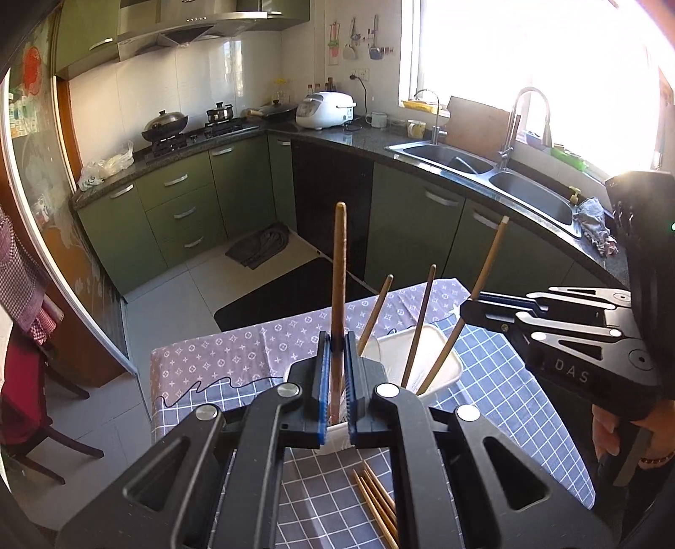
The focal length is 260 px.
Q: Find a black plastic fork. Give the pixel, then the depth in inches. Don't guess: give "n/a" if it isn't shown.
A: n/a
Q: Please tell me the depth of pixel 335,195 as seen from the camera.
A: 49.1 inches
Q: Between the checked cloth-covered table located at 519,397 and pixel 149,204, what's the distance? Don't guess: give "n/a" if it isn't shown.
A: 67.9 inches
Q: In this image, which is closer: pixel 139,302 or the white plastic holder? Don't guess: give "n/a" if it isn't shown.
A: the white plastic holder
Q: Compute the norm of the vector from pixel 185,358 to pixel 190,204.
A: 52.0 inches
